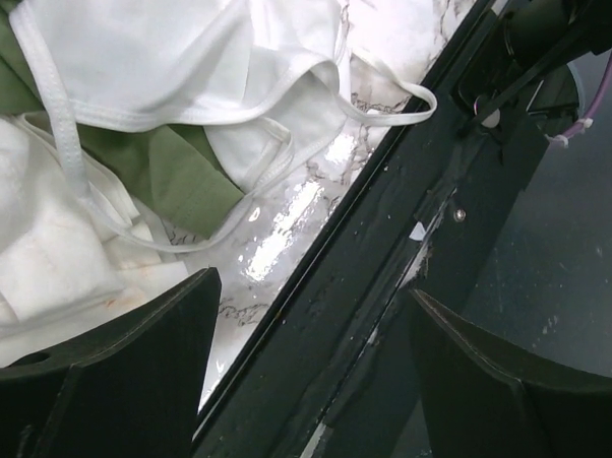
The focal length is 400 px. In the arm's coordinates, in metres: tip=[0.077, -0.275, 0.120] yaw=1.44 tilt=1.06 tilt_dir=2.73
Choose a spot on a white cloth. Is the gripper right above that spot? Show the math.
White cloth: pixel (71, 274)
Spot straight below the gripper: (241, 297)
Gap right in the image ≈ -0.086 m
Gap up in the image ≈ 0.011 m
Image right, in the arm's axes = (cos(yaw), sin(yaw)) = (cos(1.44), sin(1.44)) = (0.130, 0.991)
Image up, in the arm's axes = (-sin(yaw), cos(yaw)) = (-0.991, 0.130)
Move = gap right × image right + gap up × image up = -0.086 × (0.130, 0.991) + 0.011 × (-0.991, 0.130) = (-0.022, -0.084) m
Goal = tip + move = (0.077, -0.275) + (-0.022, -0.084) = (0.055, -0.359) m
Distance to move = √((-0.022)² + (-0.084)²) = 0.087 m
Lined up (within 0.02 m)? 0.087 ≥ 0.02, so no
